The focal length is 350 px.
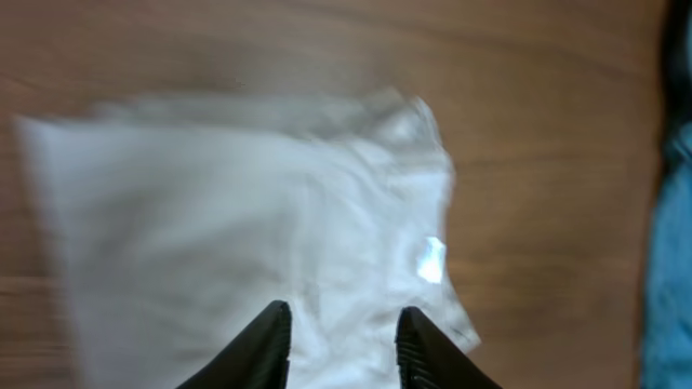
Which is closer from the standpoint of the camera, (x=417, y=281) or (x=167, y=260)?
(x=167, y=260)

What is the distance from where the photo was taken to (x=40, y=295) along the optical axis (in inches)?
9.23

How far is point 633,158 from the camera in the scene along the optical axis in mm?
403

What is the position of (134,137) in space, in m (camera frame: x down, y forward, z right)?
(-0.040, 0.240, -0.147)

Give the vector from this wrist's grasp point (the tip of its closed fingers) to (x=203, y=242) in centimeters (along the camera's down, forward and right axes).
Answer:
(0.2, 16.9, -10.7)

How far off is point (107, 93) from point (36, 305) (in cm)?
15.1

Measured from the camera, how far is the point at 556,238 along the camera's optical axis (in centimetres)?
38.0

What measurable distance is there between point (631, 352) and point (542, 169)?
29.8 cm

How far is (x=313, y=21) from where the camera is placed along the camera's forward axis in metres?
0.27

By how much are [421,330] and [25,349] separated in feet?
0.96

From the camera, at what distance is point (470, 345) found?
1.188 feet

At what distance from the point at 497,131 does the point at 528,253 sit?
13.6cm

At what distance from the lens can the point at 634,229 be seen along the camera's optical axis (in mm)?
420

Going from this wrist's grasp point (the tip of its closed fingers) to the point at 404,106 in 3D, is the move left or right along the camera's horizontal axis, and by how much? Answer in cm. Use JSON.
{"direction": "right", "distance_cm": 5.0}

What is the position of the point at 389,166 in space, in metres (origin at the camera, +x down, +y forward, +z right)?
(-0.025, 0.306, 0.037)

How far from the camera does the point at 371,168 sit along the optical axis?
11.83 inches

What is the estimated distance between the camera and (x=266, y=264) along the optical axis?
0.925ft

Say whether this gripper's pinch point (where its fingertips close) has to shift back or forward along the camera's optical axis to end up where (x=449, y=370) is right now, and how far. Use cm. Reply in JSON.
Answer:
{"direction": "back", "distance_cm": 3.5}

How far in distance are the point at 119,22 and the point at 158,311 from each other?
0.20 metres

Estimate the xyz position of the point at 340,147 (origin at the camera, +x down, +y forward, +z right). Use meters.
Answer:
(-0.039, 0.289, -0.006)

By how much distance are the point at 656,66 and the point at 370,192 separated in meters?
0.37

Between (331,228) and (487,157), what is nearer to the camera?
(331,228)

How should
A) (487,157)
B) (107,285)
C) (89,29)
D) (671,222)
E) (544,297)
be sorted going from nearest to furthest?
1. (89,29)
2. (107,285)
3. (487,157)
4. (544,297)
5. (671,222)

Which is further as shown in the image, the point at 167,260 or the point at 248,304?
the point at 248,304

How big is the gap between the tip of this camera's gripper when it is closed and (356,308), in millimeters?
228

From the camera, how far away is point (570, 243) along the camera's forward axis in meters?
0.39

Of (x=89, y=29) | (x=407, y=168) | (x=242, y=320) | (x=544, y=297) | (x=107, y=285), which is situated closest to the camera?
(x=89, y=29)
